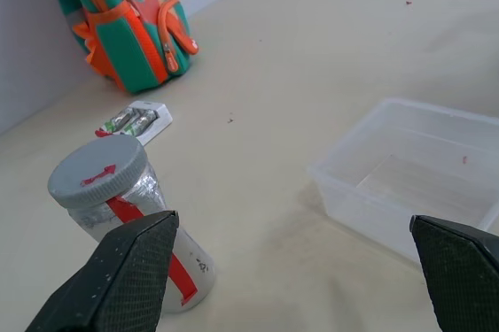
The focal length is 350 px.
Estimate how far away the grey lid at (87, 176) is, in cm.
15.8
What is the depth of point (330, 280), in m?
0.22
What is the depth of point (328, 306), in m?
0.21
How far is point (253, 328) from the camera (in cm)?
21.0
